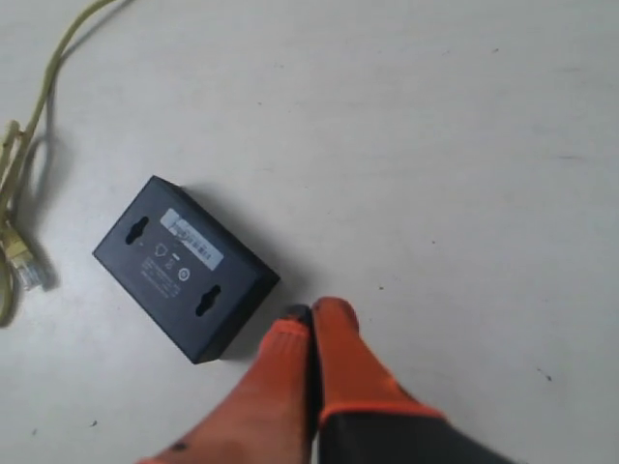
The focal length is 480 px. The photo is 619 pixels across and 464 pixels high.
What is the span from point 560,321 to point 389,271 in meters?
0.075

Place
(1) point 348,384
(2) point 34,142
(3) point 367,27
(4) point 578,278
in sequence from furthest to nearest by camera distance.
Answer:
(2) point 34,142 → (3) point 367,27 → (4) point 578,278 → (1) point 348,384

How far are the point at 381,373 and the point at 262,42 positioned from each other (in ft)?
0.768

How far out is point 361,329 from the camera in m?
0.227

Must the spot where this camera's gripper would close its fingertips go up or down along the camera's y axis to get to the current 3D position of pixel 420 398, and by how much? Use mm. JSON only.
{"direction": "down", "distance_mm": 50}

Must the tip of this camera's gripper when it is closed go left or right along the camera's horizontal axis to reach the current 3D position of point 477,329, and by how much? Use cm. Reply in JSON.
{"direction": "right", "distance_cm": 7.3}

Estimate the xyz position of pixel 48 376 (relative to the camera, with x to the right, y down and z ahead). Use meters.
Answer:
(-0.147, 0.093, 0.272)

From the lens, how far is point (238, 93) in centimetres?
27.5

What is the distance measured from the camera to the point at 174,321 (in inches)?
9.01

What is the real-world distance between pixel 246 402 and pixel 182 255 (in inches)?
6.69

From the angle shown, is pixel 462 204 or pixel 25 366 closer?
pixel 462 204

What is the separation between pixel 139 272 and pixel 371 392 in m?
0.189

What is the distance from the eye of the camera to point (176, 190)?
0.250 metres

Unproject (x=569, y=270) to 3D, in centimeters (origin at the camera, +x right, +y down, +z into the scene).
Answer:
(11.3, 2.5, 20.8)

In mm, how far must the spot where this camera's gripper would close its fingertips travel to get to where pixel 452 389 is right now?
119

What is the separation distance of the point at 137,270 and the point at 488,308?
0.169m

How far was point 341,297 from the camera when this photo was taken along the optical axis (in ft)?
0.766

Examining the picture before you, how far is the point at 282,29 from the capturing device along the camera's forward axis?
0.902ft

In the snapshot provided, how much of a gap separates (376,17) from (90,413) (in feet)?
0.865

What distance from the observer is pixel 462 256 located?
221 mm

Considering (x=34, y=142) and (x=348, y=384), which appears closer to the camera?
(x=348, y=384)

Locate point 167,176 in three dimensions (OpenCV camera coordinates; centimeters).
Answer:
(-8.2, -2.0, 27.7)

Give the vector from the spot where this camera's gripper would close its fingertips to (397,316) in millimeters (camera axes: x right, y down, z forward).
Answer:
(40, 16, 104)

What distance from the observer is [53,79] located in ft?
1.045

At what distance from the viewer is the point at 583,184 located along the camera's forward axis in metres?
0.213

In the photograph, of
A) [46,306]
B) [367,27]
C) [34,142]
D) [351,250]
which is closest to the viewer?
[351,250]

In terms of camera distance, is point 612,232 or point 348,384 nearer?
point 348,384
